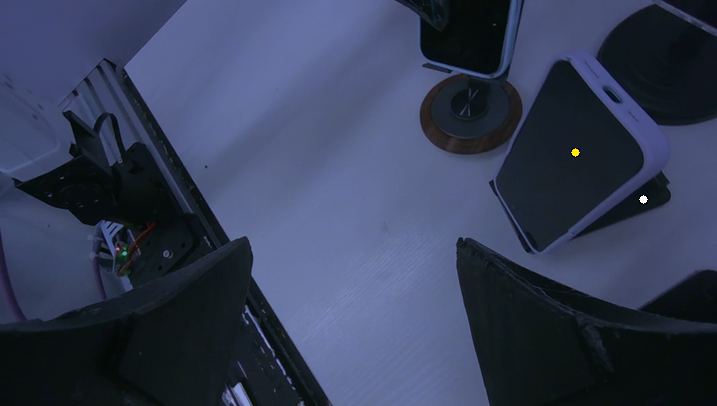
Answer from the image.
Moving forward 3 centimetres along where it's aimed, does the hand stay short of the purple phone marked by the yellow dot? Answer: yes
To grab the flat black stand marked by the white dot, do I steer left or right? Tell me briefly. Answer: Easy: right.
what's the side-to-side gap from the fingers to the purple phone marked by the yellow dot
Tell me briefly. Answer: Just about 12 centimetres right.
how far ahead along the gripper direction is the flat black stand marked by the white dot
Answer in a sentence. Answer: I'd say 10 centimetres.
